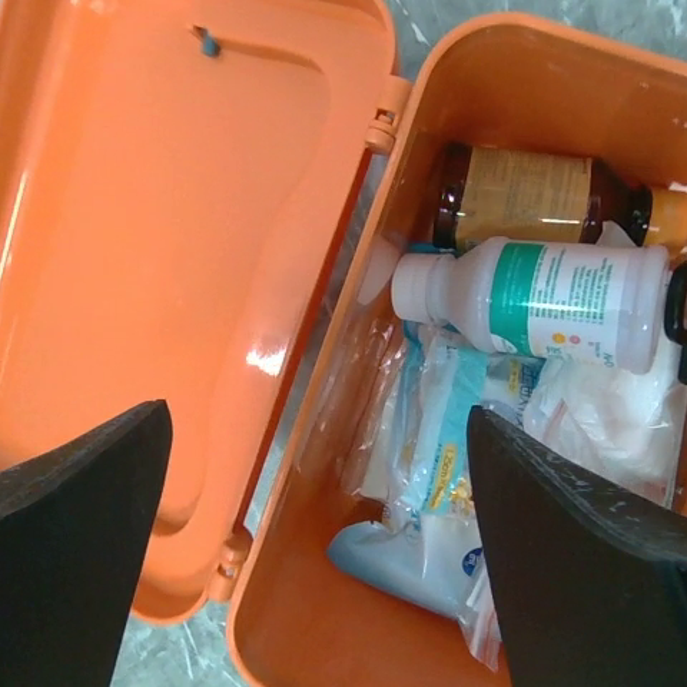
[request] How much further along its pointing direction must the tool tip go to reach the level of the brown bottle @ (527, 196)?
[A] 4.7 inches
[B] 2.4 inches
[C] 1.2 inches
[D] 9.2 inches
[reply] [A] 4.7 inches
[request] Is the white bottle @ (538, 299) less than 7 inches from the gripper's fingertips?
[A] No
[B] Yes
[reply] [B] Yes
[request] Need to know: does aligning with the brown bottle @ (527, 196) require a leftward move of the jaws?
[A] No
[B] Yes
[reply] [A] No
